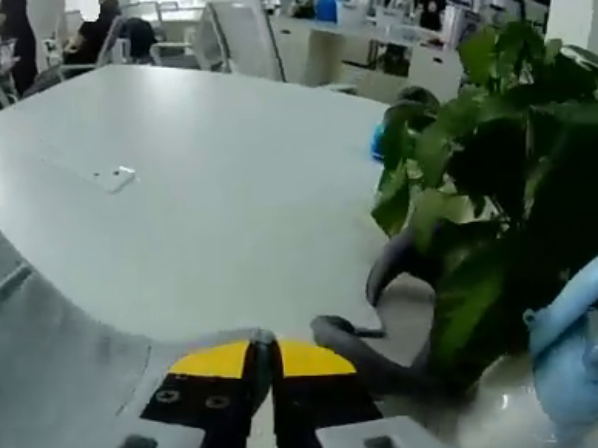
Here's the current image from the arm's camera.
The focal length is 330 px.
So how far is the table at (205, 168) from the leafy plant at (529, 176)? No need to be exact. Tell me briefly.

Approximately 430 mm.

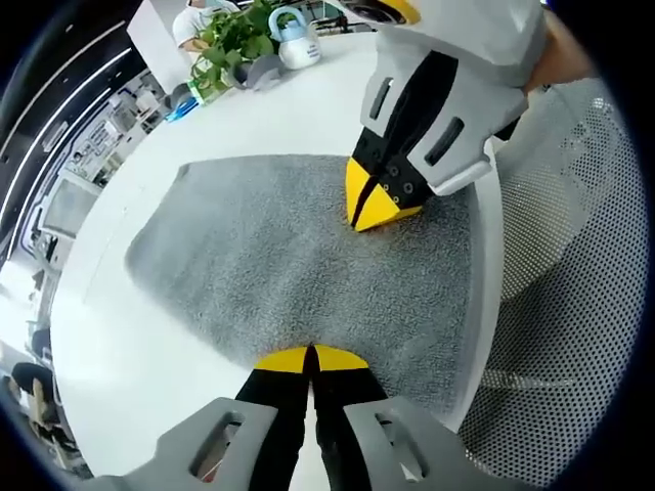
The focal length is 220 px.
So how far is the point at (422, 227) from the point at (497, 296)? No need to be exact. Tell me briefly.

Approximately 77 mm.

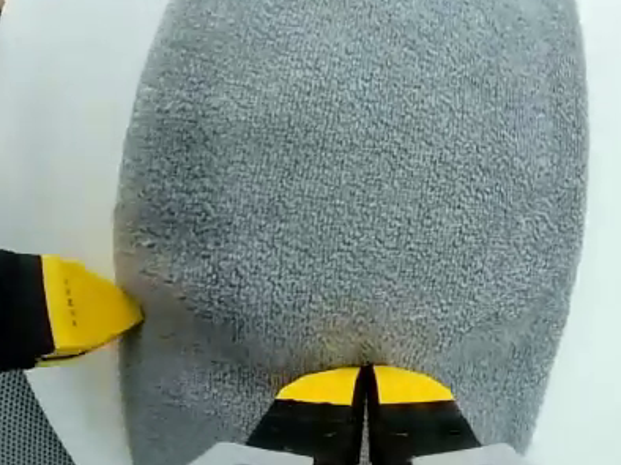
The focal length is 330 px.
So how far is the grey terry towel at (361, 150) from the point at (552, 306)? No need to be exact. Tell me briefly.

Approximately 114 mm.

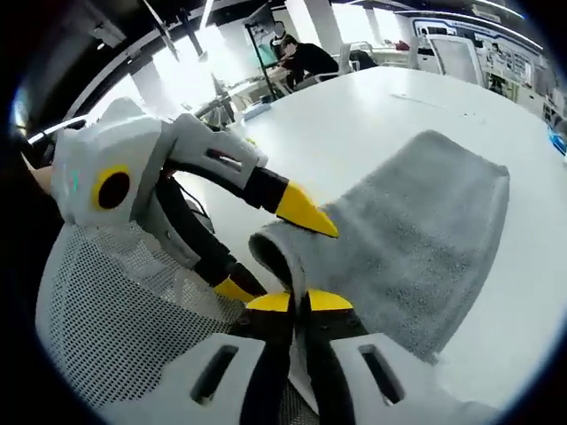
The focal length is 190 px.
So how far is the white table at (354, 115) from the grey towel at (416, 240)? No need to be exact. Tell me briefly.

Approximately 346 mm.

